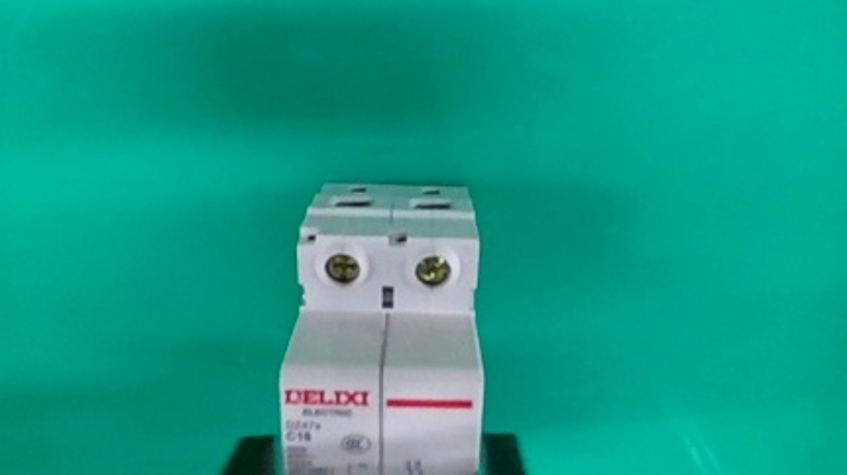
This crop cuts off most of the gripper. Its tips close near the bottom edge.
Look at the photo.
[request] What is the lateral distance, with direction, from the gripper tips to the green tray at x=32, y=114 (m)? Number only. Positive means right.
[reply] -0.084
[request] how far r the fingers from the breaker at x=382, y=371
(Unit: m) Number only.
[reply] 0.042
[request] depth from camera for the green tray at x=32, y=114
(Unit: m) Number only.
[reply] 0.182
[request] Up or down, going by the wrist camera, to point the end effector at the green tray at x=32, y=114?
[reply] up
